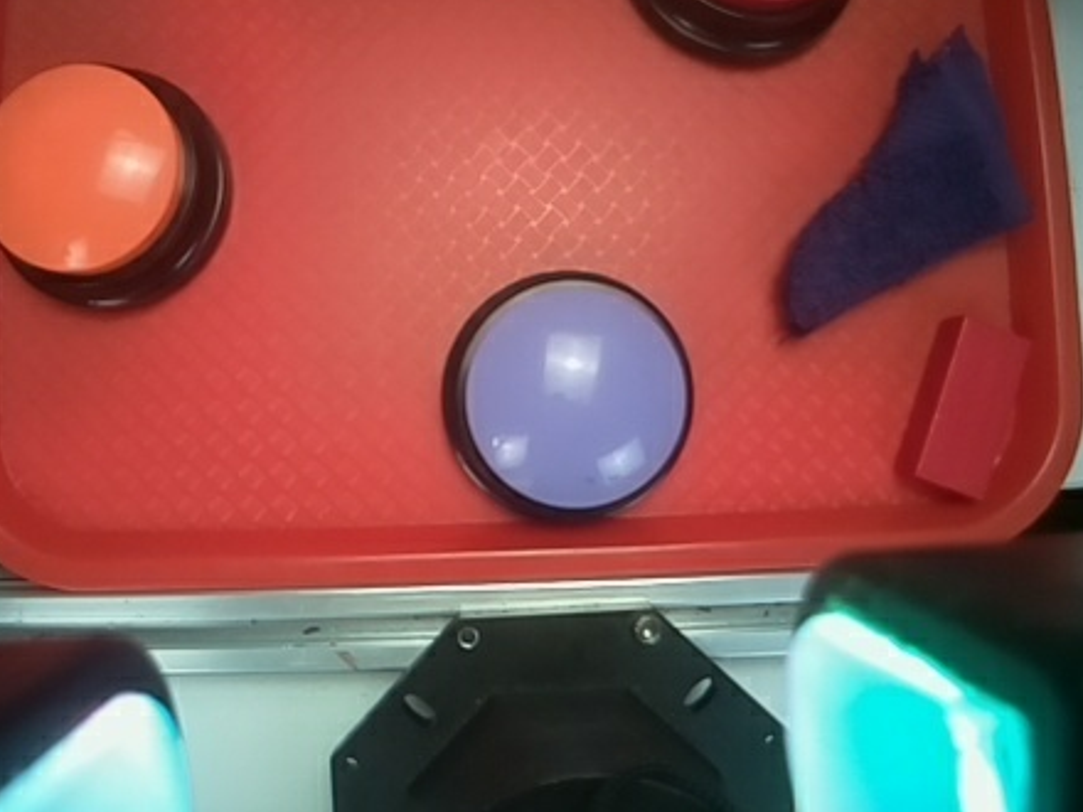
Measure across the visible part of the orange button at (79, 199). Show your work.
True size ≈ 6.9 cm
Opposite edges: (79, 65), (79, 274)
Size in the image = 274 - 65 = 209 px
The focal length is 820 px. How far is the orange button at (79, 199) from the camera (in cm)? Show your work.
Distance from the camera = focal length * true size / size in the image = 820 * 6.9 / 209 = 27.1 cm
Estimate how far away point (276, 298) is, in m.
0.288
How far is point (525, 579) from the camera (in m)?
0.272
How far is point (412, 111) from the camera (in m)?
0.292
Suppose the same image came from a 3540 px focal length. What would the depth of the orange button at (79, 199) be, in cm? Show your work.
Distance from the camera = focal length * true size / size in the image = 3540 * 6.9 / 209 = 116.9 cm
